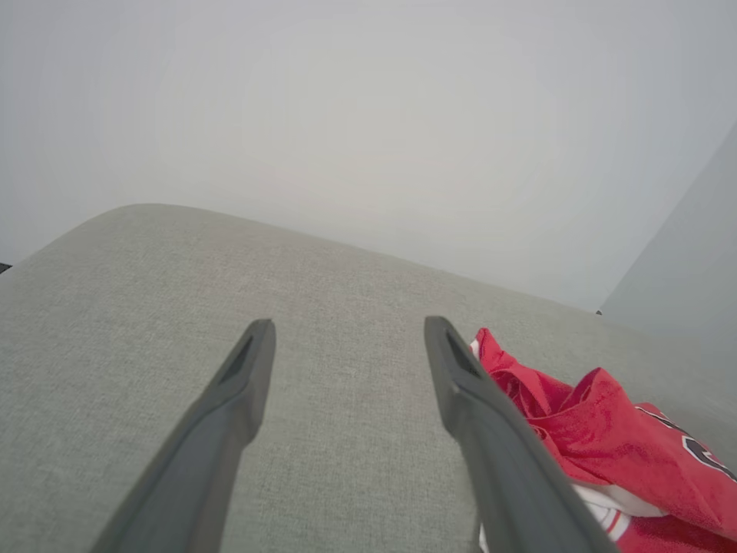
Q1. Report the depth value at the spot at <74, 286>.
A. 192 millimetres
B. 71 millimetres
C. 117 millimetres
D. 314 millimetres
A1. D

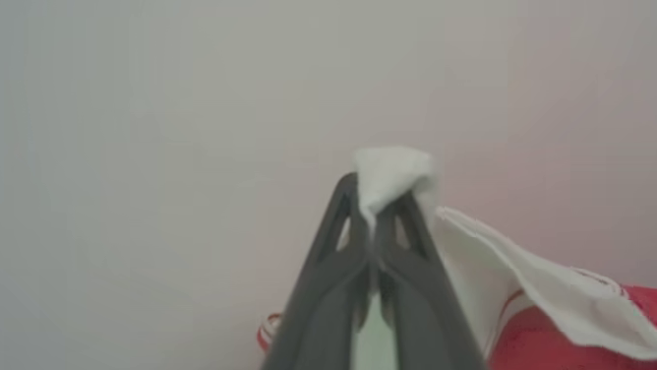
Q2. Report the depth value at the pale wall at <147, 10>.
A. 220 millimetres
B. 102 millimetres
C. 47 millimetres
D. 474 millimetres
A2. A

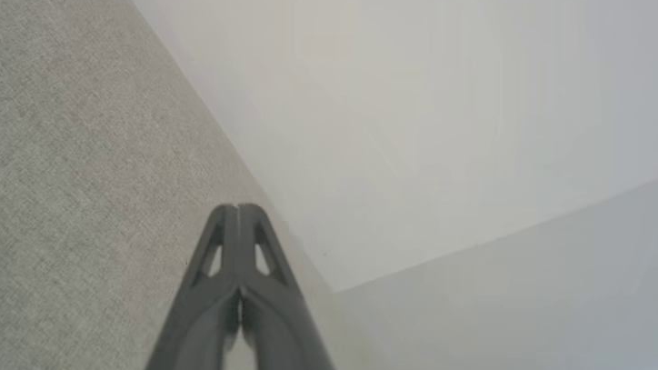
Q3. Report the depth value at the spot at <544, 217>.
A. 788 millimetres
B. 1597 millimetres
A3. A

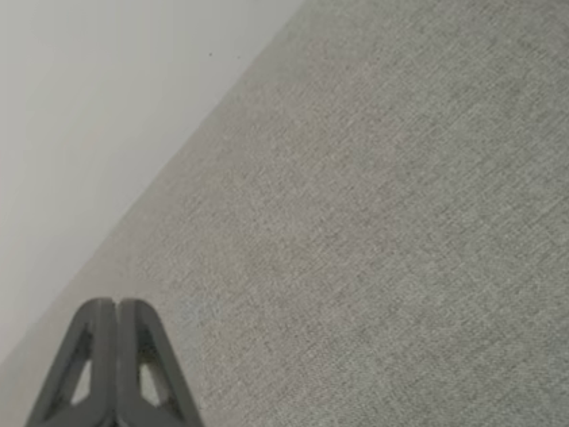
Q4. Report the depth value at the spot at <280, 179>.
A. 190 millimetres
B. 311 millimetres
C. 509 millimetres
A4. B

